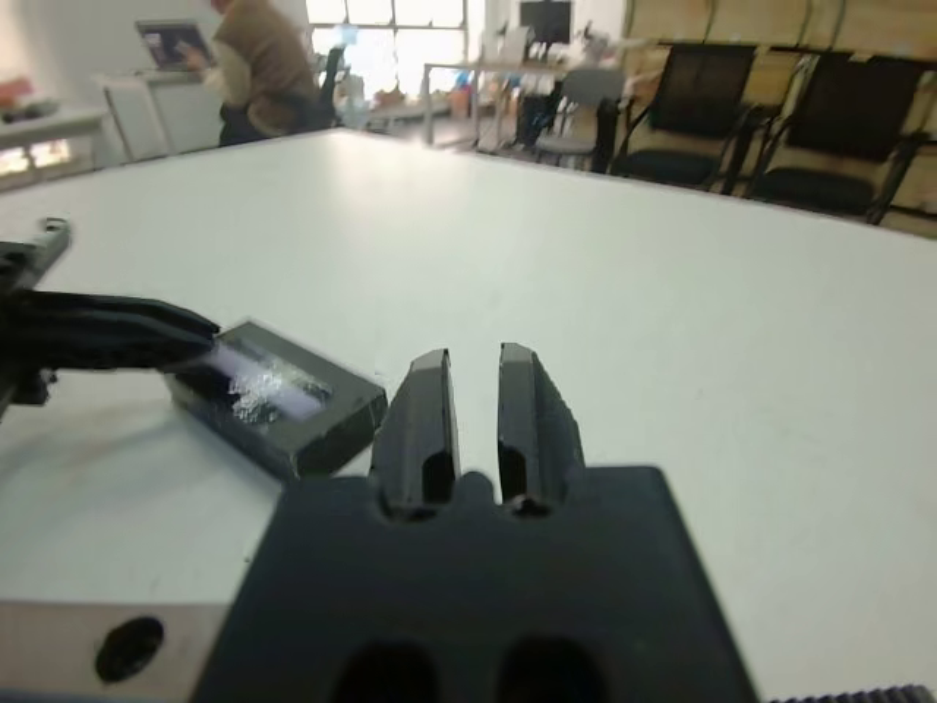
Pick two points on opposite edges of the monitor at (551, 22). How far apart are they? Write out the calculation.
Actual size ≈ 37.4 cm
Opposite edges: (520, 22), (571, 22)
Size in pixels = 571 - 520 = 51 px
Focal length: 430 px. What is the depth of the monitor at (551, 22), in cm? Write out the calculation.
Depth = focal length * actual size / size in pixels = 430 * 37.4 / 51 = 315.3 cm
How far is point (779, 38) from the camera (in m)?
2.012
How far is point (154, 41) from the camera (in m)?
2.294
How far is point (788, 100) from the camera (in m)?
1.998
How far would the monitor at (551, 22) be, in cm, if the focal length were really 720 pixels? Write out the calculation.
Depth = focal length * actual size / size in pixels = 720 * 37.4 / 51 = 528.0 cm
